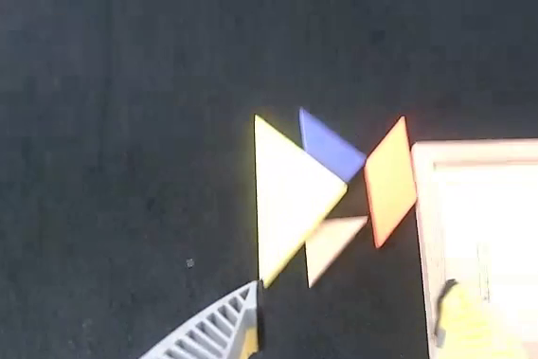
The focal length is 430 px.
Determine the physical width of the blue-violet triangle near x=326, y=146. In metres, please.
about 0.019 metres
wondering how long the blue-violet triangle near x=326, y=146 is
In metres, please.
about 0.042 metres
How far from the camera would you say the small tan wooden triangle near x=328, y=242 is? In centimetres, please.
about 23.1 centimetres
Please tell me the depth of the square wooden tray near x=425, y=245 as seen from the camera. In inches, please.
about 9.0 inches
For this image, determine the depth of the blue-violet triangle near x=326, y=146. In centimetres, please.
about 24.1 centimetres
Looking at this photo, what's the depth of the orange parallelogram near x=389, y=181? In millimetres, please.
about 237 millimetres
